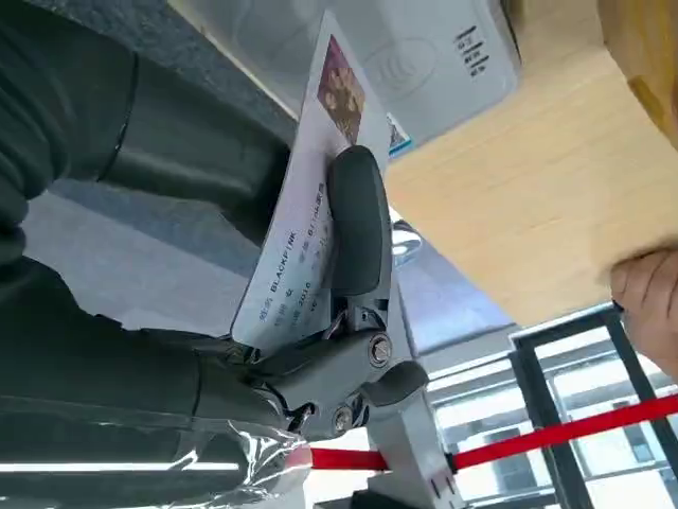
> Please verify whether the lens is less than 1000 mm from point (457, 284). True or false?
False
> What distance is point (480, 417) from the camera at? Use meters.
Close to 3.169 m.
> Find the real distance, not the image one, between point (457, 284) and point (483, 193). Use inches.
My estimate is 76.8 in.
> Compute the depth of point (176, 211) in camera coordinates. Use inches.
That's 55.6 in.
